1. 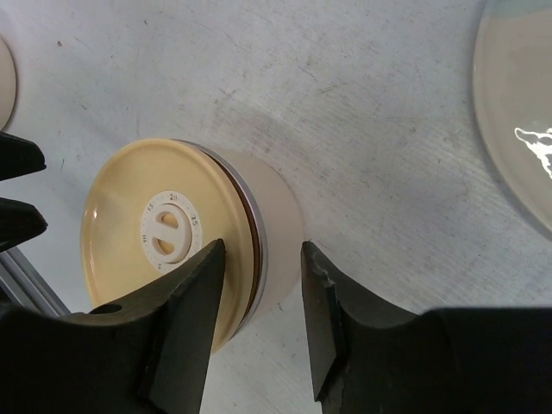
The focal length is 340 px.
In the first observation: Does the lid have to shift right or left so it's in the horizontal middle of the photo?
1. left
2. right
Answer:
2.
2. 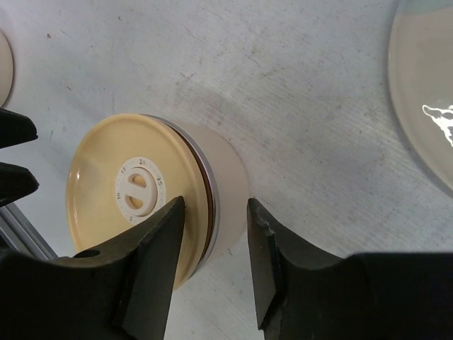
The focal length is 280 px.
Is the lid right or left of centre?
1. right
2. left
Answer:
2.
